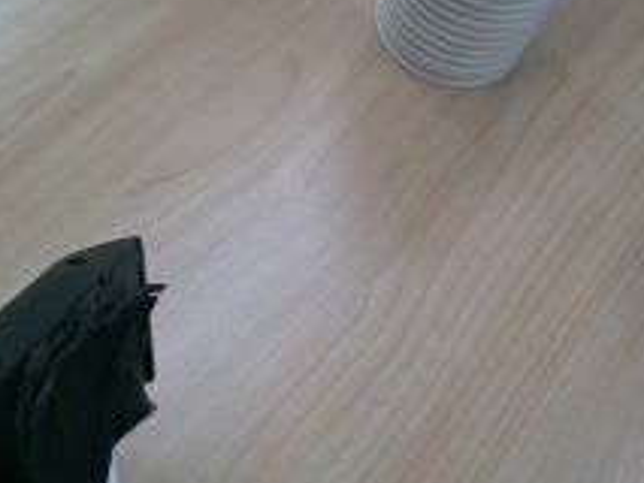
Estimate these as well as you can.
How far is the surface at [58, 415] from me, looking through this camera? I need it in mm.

71 millimeters

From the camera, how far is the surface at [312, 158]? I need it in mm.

274 millimeters

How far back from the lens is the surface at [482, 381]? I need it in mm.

242 millimeters

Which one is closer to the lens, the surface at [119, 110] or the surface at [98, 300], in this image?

The surface at [98, 300]

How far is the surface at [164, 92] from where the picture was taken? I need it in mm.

278 millimeters

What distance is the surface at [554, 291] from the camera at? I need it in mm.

263 millimeters

